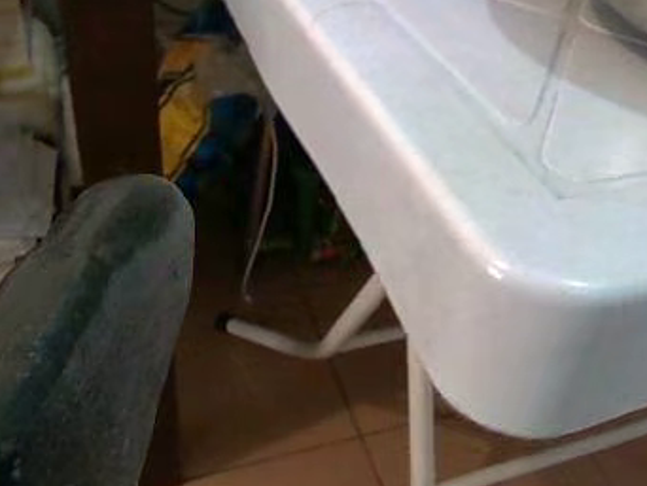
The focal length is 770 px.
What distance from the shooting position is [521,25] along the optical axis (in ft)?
0.854

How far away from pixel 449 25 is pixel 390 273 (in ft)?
0.321

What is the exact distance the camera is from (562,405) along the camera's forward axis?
6.69 inches

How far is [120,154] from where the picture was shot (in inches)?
24.00

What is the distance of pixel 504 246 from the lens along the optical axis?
165 mm

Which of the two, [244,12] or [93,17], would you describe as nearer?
[244,12]

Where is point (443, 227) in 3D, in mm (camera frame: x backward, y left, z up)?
(-180, -28, 4)

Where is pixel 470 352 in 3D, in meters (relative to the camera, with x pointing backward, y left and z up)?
(-0.178, -0.034, -0.025)

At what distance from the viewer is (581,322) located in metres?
0.155

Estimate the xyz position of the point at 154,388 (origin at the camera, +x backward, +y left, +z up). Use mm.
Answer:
(-90, 19, -16)

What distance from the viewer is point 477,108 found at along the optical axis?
0.689 feet

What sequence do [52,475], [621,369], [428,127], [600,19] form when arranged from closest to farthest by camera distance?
1. [52,475]
2. [621,369]
3. [428,127]
4. [600,19]

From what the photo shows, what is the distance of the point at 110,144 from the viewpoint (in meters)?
0.602

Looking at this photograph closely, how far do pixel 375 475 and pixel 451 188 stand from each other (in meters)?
0.815

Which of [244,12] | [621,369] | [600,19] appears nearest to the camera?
[621,369]

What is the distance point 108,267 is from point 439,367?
127 mm

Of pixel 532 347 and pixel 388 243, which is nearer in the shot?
pixel 532 347

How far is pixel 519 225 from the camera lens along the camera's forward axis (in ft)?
0.555

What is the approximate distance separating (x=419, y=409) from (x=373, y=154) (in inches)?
22.86

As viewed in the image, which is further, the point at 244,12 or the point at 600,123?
the point at 244,12

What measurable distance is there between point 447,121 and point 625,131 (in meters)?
0.049

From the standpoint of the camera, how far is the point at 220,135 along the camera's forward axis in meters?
0.895
